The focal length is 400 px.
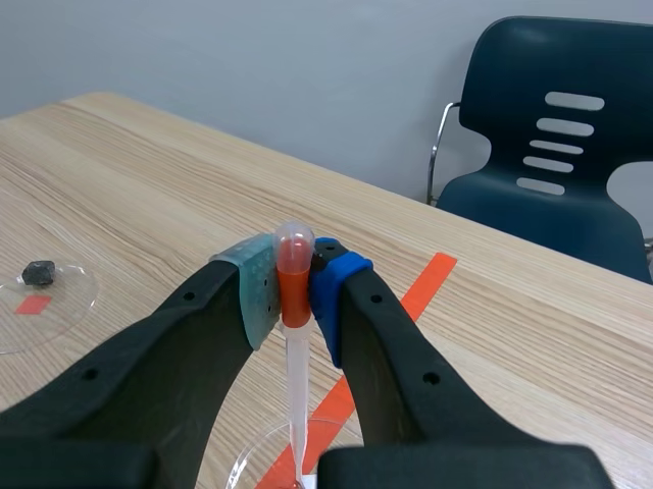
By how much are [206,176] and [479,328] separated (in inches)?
13.32

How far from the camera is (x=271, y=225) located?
15.56 inches

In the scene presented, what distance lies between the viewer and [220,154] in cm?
50.5

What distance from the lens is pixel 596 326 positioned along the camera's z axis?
0.983 ft

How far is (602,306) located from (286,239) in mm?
315

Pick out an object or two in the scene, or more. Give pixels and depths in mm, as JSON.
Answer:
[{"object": "dropper", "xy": [295, 367], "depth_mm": 126}]

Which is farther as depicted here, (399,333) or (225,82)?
(225,82)

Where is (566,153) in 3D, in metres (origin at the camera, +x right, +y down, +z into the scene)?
(0.522, -0.200, 0.882)

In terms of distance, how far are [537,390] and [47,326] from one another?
0.358 m

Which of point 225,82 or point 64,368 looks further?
point 225,82

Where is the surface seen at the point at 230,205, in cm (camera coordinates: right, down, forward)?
(-10.9, -4.0, 42.3)

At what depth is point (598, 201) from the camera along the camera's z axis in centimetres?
92.0

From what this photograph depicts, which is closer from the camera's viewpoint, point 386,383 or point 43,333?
point 386,383

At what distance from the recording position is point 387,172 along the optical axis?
1090 mm

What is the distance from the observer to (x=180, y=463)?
0.075m

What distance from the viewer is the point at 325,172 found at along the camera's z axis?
0.468 meters

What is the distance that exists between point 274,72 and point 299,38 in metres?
0.095

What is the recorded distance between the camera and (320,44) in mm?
865
